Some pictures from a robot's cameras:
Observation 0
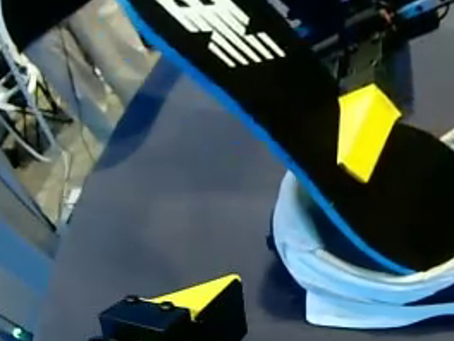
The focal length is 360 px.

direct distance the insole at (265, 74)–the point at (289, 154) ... 1.3 inches
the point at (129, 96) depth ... 52.3 inches
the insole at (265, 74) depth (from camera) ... 5.4 inches
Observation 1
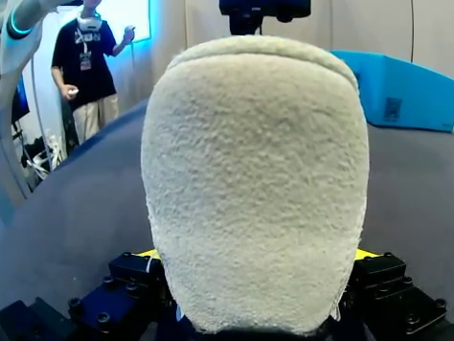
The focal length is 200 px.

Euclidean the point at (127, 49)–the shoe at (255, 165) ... 87.2 inches
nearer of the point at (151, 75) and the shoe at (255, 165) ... The shoe at (255, 165)
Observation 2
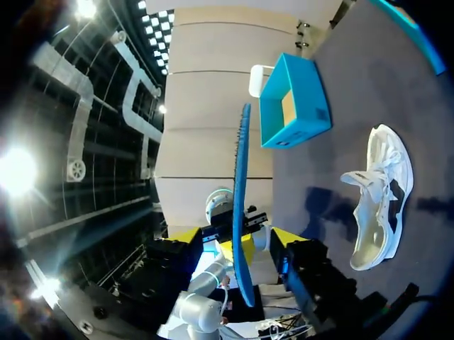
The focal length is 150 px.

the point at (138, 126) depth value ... 173.9 inches
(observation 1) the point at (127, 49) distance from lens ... 62.8 inches
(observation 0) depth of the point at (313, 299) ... 9.6 inches
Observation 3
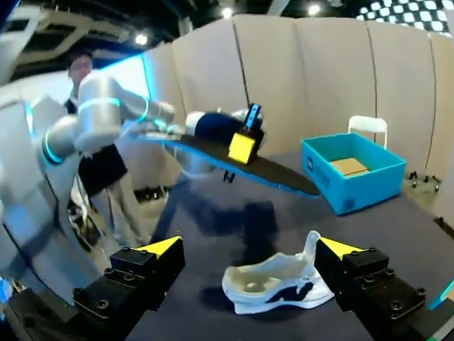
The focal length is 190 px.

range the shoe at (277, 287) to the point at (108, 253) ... 81.5 inches
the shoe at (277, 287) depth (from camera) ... 10.6 inches
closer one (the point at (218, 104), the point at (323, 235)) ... The point at (323, 235)
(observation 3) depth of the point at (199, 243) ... 21.4 inches
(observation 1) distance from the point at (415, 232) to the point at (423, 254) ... 1.0 inches
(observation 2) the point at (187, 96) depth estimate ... 66.0 inches
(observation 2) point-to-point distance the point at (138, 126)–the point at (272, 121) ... 216.5 inches
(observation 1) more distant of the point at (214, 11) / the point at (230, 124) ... The point at (214, 11)
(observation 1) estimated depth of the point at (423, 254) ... 3.5 inches
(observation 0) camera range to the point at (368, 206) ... 6.0 inches
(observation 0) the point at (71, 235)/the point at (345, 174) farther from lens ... The point at (71, 235)
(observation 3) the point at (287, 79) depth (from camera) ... 61.9 inches
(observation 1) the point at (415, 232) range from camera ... 4.3 inches
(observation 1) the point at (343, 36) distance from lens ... 48.9 inches
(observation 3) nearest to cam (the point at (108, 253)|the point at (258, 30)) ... The point at (258, 30)
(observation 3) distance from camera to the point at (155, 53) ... 64.3 inches
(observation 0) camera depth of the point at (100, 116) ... 50.4 inches
